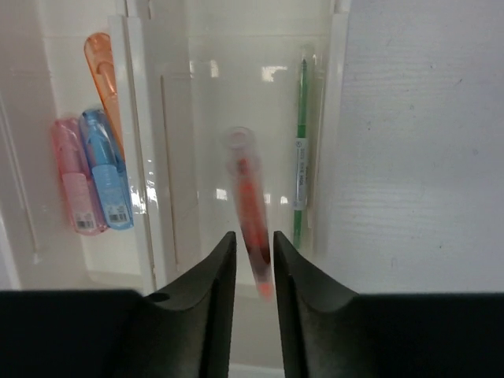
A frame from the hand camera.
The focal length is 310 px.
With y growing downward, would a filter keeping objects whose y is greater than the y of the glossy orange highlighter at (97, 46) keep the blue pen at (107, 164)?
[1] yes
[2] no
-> 1
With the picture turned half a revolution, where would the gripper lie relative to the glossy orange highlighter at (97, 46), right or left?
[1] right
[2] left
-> 2
